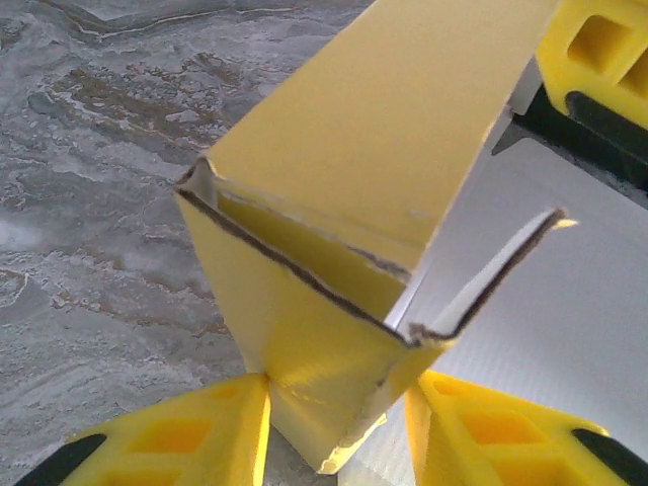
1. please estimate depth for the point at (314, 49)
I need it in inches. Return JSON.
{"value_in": 10.1}
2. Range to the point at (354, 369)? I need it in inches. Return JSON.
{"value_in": 2.5}
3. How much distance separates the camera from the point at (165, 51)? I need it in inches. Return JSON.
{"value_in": 8.9}
